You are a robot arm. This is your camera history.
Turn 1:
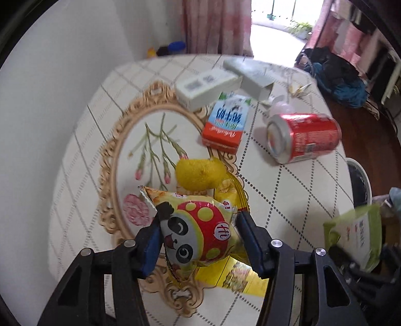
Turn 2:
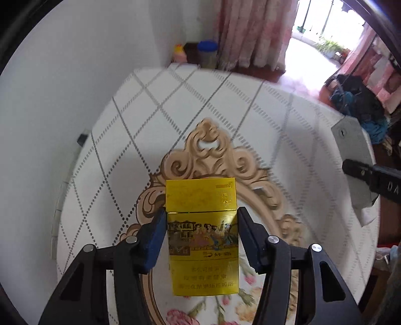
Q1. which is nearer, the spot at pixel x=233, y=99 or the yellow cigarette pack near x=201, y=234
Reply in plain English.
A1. The yellow cigarette pack near x=201, y=234 is the nearer one.

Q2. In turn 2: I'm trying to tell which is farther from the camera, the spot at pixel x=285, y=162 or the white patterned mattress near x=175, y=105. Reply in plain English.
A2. the white patterned mattress near x=175, y=105

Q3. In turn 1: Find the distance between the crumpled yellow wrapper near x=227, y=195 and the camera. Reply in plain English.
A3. Roughly 18.2 centimeters from the viewpoint.

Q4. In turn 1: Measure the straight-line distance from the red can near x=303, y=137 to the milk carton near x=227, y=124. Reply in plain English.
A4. About 10.0 centimeters, straight-line.

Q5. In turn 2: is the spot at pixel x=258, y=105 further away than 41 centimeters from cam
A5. No

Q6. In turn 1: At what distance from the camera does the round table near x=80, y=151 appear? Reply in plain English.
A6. Close to 23.6 centimeters.

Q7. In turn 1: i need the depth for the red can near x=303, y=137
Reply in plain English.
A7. I'd estimate 15.7 centimeters.

